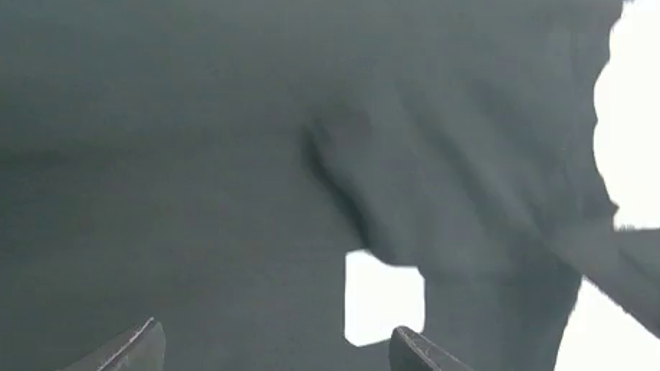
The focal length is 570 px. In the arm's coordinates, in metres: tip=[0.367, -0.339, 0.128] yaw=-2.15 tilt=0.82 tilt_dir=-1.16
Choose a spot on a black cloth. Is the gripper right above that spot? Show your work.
Black cloth: at (101, 125)
Going straight down, the gripper lands at: (145, 262)
Error right in the picture ≈ -0.015 m
Error up in the picture ≈ 0.057 m
Picture right, in the arm's axes = (cos(yaw), sin(yaw)) = (cos(-2.15), sin(-2.15)) = (-0.547, -0.837)
Picture up, in the arm's axes = (-sin(yaw), cos(yaw)) = (0.837, -0.547)
Move = error right × picture right + error up × picture up = -0.015 × (-0.547, -0.837) + 0.057 × (0.837, -0.547) = (0.056, -0.019) m
Goal = tip + move = (0.367, -0.339) + (0.056, -0.019) = (0.423, -0.358) m
Length of the move = √(0.056² + (-0.019)²) = 0.059 m
Lined up (within 0.02 m)? 0.059 ≥ 0.02, so no
